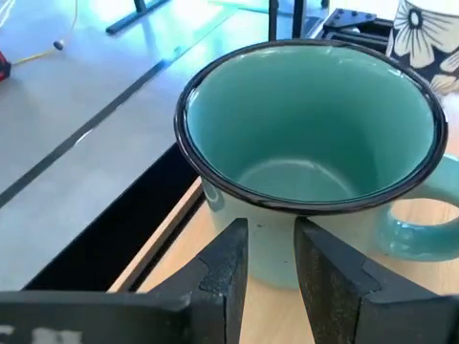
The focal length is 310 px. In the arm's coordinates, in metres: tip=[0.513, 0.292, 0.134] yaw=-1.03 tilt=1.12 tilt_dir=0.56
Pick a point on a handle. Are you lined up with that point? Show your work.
Handle: pixel (438, 215)
Going straight down, the gripper lands at: (269, 229)
Gap right in the picture ≈ 0.118 m
Gap up in the picture ≈ 0.060 m
Picture right, in the arm's axes = (cos(yaw), sin(yaw)) = (cos(-1.03), sin(-1.03)) = (0.515, -0.857)
Picture up, in the arm's axes = (-sin(yaw), cos(yaw)) = (0.857, 0.515)
Move = gap right * picture right + gap up * picture up = 0.118 * (0.515, -0.857) + 0.060 * (0.857, 0.515) = (0.112, -0.070) m
Goal = tip + move = (0.513, 0.292) + (0.112, -0.070) = (0.625, 0.222) m
Distance to move = sqrt(0.112^2 + (-0.070)^2) = 0.132 m
Lined up (within 0.02 m)? 0.132 >= 0.02, so no
